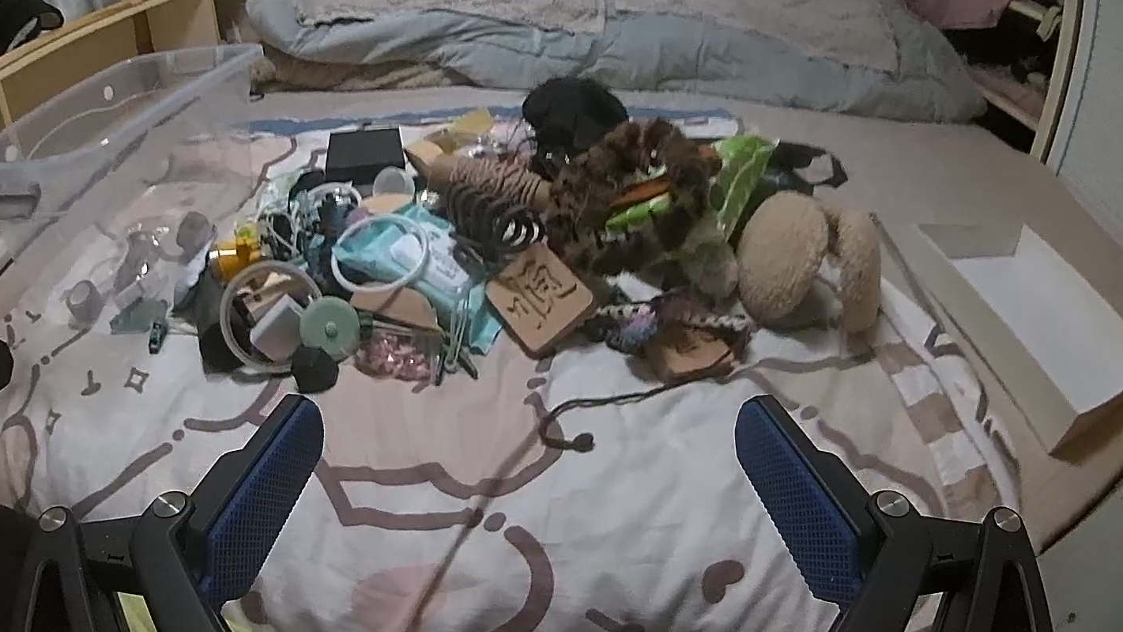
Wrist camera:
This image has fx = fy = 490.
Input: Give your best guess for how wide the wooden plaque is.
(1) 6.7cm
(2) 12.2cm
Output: 1
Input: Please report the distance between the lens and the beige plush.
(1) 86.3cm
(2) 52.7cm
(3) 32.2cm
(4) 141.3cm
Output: 3
